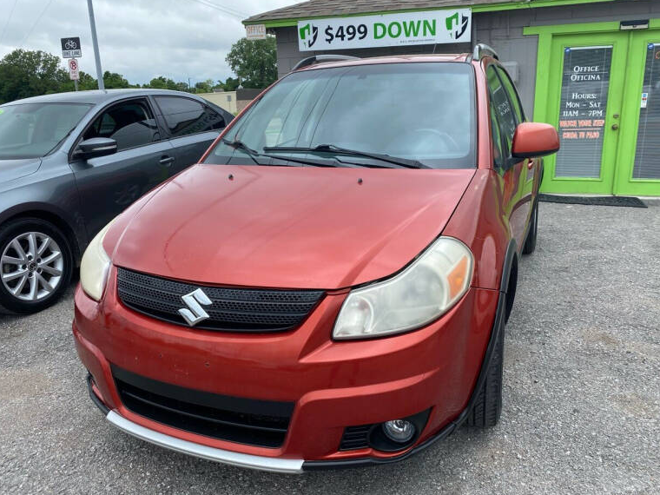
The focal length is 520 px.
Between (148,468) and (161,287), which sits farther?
(148,468)

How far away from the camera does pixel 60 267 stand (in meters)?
3.98

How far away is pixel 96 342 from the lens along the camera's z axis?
1967 mm

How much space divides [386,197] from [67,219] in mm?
2980

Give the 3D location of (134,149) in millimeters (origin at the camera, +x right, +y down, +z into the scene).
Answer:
(-1798, -897, 4742)

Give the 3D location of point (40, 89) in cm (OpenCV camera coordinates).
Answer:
(-3285, -1788, 5863)

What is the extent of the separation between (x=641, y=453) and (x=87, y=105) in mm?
4684

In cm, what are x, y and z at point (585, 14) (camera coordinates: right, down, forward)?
(347, -316, 693)

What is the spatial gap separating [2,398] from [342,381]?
2.19 meters

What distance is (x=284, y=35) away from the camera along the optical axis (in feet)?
27.4

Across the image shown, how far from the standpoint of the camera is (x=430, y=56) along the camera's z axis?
10.2 ft

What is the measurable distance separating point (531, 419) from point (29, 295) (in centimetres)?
347

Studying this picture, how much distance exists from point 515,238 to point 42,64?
7139 cm

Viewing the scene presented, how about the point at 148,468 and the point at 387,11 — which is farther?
the point at 387,11

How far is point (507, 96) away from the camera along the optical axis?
11.9ft

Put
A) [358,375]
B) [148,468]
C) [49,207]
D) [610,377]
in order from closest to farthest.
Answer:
[358,375]
[148,468]
[610,377]
[49,207]

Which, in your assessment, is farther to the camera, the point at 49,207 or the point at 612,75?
the point at 612,75

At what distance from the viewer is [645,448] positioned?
7.20ft

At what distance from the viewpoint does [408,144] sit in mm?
2562

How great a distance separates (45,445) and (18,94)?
6819 centimetres

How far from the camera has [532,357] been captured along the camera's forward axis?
3009mm

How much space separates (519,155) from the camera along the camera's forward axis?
269cm

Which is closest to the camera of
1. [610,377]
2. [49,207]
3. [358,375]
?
[358,375]
